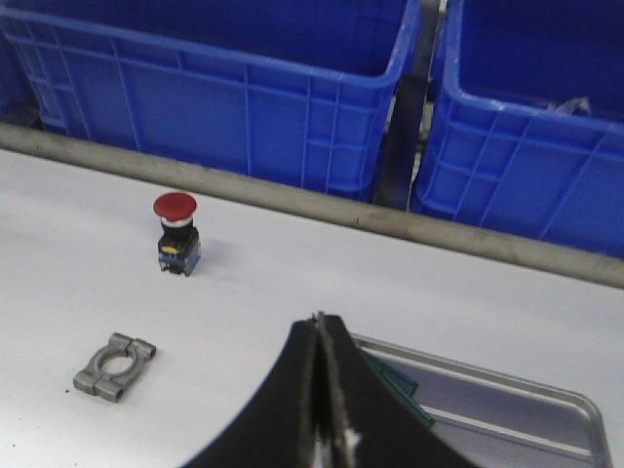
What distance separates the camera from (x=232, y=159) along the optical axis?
0.553 m

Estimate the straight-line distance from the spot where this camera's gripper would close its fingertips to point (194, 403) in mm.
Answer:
294

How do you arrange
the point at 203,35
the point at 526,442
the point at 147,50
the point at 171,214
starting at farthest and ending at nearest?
the point at 203,35, the point at 147,50, the point at 171,214, the point at 526,442

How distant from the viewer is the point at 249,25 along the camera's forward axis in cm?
75.3

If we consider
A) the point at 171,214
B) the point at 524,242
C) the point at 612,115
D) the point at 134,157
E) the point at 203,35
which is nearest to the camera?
the point at 171,214

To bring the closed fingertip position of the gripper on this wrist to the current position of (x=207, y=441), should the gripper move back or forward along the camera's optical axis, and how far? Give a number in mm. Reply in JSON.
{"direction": "forward", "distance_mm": 236}

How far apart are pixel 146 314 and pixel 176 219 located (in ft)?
0.294

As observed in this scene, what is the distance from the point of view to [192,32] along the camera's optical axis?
0.782 m

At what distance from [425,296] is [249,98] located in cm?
26.7

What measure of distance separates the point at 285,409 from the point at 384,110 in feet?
1.433

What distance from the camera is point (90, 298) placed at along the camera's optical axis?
444 millimetres

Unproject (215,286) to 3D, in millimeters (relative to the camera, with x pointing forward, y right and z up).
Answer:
(470, -91, -62)

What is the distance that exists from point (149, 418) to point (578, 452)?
326 mm

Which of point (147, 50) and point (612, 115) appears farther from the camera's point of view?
point (612, 115)

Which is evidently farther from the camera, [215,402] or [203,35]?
[203,35]

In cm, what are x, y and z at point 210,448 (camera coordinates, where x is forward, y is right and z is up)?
(6.7, -1.4, -3.1)

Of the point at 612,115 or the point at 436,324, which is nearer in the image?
the point at 436,324

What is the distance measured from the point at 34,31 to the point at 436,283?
485 millimetres

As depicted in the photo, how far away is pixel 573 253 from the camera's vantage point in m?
0.509

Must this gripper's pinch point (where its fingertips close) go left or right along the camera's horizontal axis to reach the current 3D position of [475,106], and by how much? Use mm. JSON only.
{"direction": "right", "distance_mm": 144}

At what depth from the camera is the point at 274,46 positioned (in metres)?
0.765

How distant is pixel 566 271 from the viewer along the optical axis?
0.524 m

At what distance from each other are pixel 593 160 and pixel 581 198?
47 millimetres

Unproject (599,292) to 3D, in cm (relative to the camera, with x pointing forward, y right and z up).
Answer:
(51.1, 30.6, -7.3)

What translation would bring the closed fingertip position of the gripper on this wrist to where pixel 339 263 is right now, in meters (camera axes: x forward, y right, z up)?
(0.394, 0.030, -0.012)

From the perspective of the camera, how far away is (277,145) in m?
0.522

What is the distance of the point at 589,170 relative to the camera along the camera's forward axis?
1.469ft
